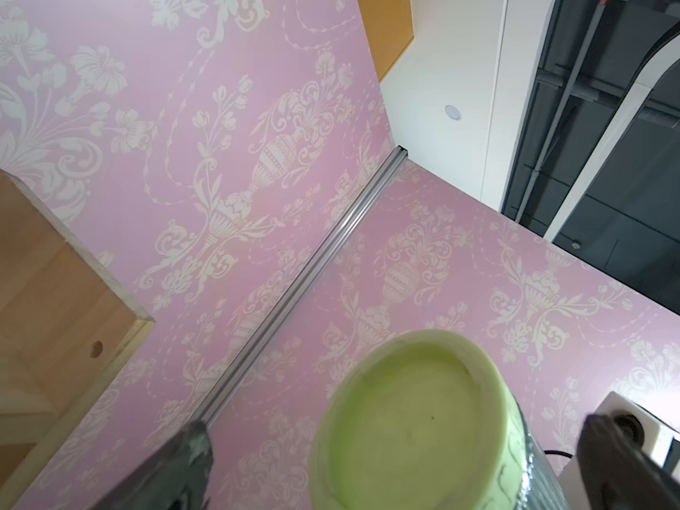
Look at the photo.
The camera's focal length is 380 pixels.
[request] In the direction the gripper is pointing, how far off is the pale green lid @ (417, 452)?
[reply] Estimated 0.9 inches.
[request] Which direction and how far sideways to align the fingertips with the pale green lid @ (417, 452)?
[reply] It's 0.3 inches to the right.
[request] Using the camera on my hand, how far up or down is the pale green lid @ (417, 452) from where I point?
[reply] Shift 1.6 inches down to line up.
